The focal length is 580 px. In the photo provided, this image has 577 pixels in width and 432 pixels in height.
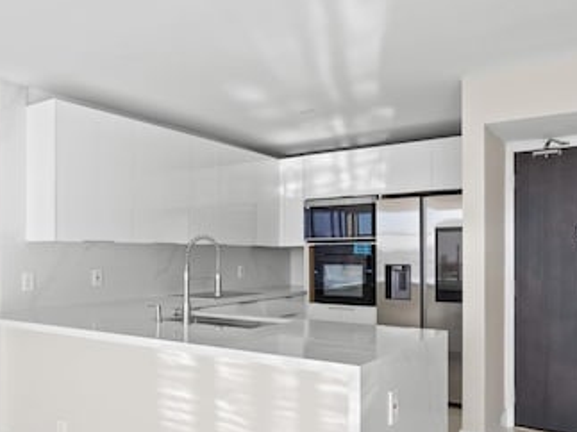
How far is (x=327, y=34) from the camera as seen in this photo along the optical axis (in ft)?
9.77

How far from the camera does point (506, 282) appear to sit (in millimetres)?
4442

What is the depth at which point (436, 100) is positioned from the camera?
4.27 meters

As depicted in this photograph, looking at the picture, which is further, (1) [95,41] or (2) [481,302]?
(2) [481,302]

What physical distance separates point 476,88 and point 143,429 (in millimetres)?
2801

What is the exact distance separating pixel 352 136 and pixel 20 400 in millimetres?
3621

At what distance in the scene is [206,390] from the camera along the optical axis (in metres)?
2.53

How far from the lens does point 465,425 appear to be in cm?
374

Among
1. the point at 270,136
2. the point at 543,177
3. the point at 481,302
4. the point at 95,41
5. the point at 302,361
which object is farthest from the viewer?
the point at 270,136

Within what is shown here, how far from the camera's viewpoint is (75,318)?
9.98ft

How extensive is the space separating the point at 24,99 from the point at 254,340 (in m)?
2.39

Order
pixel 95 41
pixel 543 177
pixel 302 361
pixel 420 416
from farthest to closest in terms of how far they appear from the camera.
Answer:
pixel 543 177 > pixel 95 41 > pixel 420 416 > pixel 302 361

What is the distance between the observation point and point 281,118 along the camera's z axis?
4.75 metres

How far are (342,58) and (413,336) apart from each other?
5.27 ft

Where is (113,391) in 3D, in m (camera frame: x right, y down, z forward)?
(-0.90, 0.91, 2.87)

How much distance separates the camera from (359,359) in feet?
6.46

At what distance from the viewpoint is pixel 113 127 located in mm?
3848

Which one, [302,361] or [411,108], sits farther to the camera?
[411,108]

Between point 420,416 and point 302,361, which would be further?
point 420,416

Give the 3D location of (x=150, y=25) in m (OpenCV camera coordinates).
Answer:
(-0.67, -0.91, 2.82)

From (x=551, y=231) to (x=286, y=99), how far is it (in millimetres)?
2096

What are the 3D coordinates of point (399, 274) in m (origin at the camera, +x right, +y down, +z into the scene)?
(0.87, 0.47, 4.76)

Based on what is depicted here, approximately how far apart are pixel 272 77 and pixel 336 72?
0.39 meters
